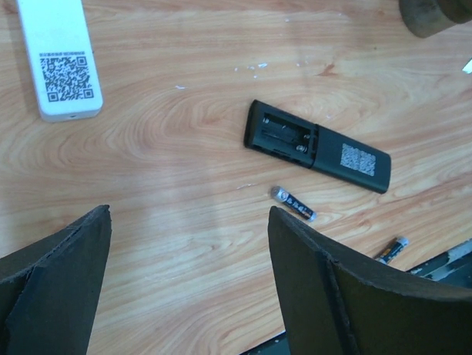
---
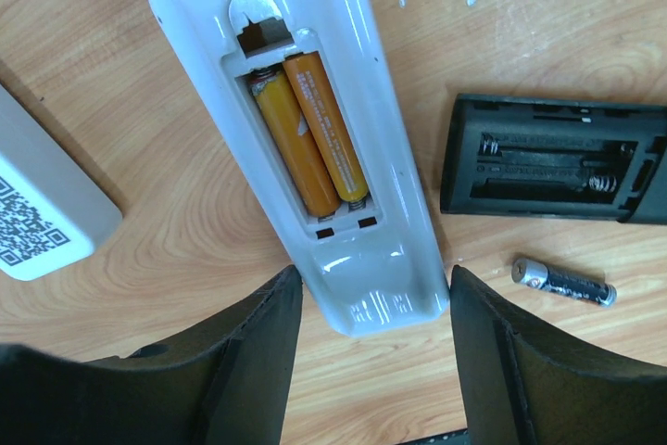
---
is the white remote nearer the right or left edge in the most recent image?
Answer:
left
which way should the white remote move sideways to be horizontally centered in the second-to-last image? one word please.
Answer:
right
